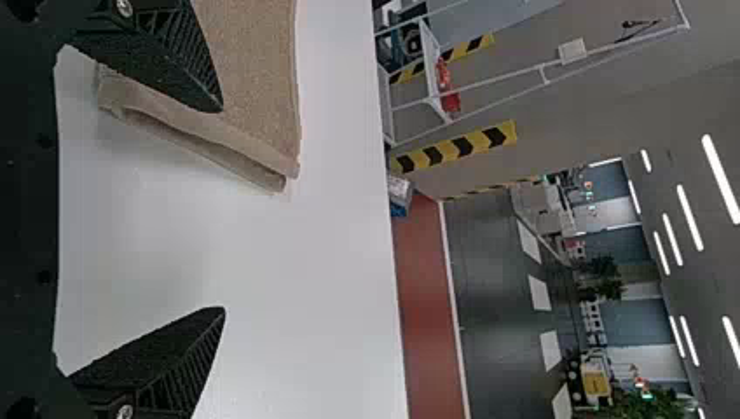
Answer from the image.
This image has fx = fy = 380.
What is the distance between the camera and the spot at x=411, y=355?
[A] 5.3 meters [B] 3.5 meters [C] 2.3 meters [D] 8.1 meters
C
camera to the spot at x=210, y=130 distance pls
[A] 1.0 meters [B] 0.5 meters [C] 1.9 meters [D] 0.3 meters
D
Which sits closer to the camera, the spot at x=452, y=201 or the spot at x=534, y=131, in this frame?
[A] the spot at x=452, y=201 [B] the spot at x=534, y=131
B
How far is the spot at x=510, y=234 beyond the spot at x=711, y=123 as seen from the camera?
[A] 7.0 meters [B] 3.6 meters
B
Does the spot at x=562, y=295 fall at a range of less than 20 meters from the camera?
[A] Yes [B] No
A
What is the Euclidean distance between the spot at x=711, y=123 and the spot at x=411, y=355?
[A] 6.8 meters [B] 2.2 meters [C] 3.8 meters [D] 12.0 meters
B
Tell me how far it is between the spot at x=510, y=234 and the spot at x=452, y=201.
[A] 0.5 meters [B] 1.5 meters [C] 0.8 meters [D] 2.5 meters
D
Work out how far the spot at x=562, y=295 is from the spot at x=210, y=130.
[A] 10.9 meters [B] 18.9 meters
A
